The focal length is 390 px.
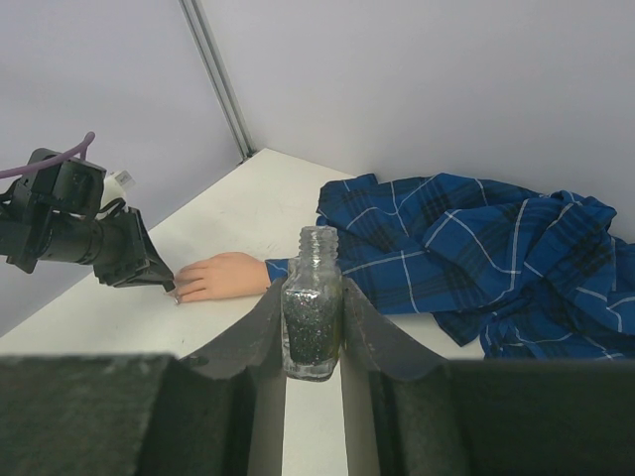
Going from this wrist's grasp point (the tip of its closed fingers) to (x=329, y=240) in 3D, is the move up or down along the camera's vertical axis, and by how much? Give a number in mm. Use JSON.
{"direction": "up", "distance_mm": 18}

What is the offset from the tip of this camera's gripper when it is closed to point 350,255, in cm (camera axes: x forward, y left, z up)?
(40.8, -4.8, -0.1)

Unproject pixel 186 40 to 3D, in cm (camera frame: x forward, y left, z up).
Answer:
(76.3, 26.3, 40.3)

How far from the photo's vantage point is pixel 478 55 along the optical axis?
0.445 meters

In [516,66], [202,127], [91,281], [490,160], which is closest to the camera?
[516,66]

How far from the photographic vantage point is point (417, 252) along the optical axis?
1.601 feet

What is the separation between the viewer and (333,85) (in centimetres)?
63.1

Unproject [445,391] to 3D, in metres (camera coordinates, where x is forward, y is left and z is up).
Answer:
(0.035, -0.012, -0.014)

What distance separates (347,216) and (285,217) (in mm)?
158

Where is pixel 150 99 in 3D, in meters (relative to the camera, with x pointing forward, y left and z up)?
(0.756, 0.331, 0.281)

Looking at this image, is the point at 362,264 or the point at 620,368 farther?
the point at 362,264

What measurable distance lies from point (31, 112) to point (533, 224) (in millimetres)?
758

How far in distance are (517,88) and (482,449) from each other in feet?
1.643

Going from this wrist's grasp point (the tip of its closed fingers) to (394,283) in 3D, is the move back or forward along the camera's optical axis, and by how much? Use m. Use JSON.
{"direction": "forward", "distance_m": 0.336}

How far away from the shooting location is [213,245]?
696 millimetres

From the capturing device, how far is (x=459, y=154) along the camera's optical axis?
549mm

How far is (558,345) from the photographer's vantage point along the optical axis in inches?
16.62

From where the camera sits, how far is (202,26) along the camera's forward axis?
753mm

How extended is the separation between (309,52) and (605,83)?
0.413 metres

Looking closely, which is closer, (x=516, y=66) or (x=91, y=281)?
(x=516, y=66)

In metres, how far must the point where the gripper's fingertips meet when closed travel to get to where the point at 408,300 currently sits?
0.339

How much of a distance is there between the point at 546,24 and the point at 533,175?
17.8cm

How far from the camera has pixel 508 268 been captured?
0.424 meters

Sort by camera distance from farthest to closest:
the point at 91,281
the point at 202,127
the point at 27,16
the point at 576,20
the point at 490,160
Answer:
the point at 202,127 > the point at 91,281 > the point at 27,16 > the point at 490,160 > the point at 576,20

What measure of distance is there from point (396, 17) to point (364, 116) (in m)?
0.166

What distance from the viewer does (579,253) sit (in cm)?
40.6

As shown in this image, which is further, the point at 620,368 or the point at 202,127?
the point at 202,127
